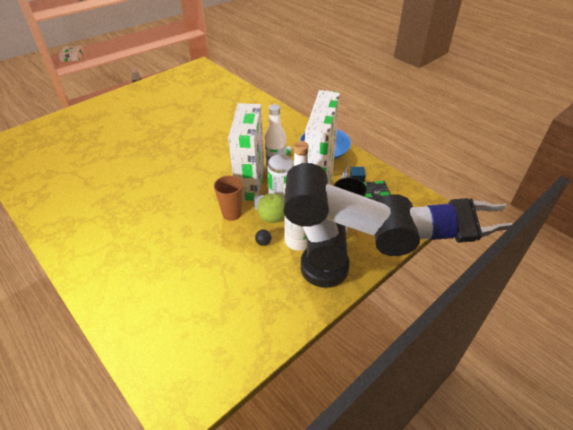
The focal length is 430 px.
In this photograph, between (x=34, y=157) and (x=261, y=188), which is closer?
(x=261, y=188)

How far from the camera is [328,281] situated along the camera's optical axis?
99.8 centimetres

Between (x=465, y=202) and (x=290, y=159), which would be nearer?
(x=465, y=202)

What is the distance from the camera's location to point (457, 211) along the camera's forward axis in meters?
0.902

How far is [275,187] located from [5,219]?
5.674 ft

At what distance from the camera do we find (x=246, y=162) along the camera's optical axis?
113.2 centimetres

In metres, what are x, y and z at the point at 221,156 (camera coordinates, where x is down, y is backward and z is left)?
(-0.187, -1.376, 0.207)

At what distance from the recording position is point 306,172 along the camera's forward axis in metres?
0.867

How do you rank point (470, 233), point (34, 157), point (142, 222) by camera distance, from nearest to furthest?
point (470, 233) → point (142, 222) → point (34, 157)

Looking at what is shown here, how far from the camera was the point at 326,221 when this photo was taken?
90.5 centimetres

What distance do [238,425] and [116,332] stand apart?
747 mm

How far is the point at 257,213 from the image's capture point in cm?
119.5

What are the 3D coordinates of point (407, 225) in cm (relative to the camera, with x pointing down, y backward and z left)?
(2.0, -85.8, -24.1)

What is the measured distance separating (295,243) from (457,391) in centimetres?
95.6

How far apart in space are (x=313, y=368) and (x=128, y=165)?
987 mm

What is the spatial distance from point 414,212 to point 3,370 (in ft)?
5.370

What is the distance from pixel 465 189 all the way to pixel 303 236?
1572mm

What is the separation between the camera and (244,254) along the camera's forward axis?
1.092 meters

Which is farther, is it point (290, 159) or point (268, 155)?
point (268, 155)

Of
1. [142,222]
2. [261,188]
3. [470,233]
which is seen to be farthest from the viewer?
[261,188]

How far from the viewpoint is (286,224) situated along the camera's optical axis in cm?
106.3

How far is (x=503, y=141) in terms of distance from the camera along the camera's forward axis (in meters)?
2.631

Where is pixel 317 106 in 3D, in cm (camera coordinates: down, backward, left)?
(-26.3, -104.0, -7.5)
